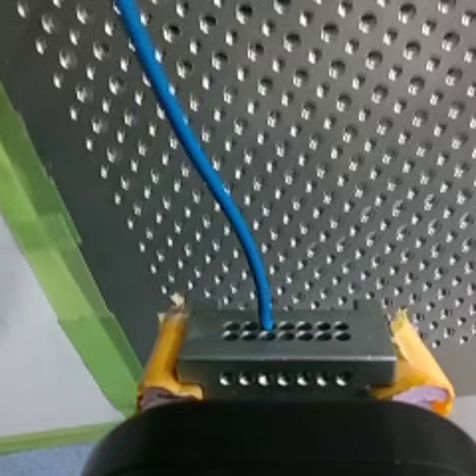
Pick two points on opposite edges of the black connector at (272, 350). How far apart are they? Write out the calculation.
True size ≈ 4.0 cm
Endpoints: (181, 350), (393, 350)
Size in the image = 393 - 181 = 212 px
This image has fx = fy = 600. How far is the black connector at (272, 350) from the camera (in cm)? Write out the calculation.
Depth = focal length × true size / size in the image = 600 × 4.0 / 212 = 11.3 cm
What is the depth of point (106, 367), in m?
0.48
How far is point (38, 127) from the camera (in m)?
0.35
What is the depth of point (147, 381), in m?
0.11
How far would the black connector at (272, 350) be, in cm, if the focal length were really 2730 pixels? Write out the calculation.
Depth = focal length × true size / size in the image = 2730 × 4.0 / 212 = 51.5 cm
